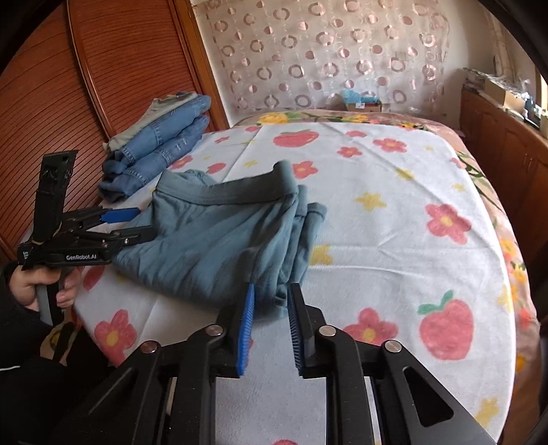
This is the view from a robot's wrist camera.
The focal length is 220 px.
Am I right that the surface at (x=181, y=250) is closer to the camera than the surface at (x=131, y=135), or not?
Yes

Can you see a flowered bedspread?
Yes

